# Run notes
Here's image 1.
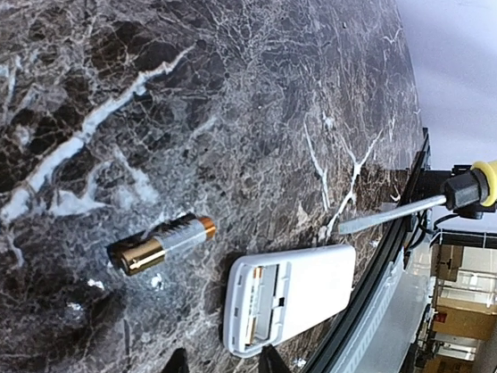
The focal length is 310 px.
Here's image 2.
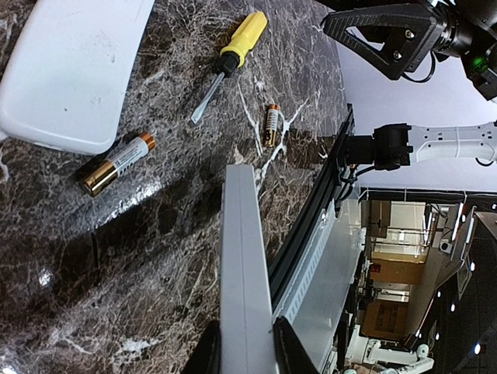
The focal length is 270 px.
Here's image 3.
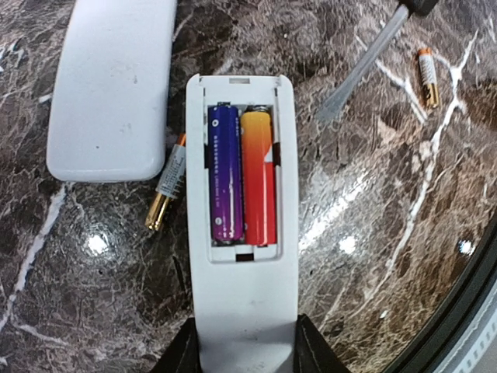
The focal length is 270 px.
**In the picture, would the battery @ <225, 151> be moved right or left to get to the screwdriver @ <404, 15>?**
right

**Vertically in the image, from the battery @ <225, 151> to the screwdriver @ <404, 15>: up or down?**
up

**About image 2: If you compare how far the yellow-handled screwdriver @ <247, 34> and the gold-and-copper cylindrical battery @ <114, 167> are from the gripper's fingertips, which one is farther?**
yellow-handled screwdriver

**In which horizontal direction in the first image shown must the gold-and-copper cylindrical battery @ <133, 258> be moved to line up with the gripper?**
right

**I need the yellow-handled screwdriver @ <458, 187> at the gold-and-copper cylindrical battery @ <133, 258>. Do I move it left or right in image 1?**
left

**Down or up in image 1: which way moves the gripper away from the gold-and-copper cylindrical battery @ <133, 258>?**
down

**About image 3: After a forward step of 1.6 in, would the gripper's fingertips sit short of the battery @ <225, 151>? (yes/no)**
No

